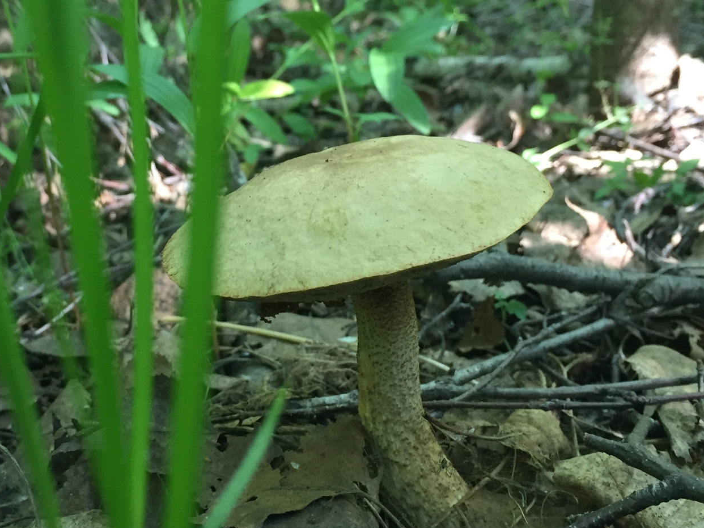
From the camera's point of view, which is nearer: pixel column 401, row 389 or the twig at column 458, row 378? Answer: Pixel column 401, row 389
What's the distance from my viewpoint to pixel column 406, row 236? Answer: Approx. 201 mm
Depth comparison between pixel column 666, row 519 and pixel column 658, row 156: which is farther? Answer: Pixel column 658, row 156
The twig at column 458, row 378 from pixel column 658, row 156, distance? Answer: Approx. 192 mm
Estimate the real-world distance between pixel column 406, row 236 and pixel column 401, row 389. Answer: Approx. 58 mm
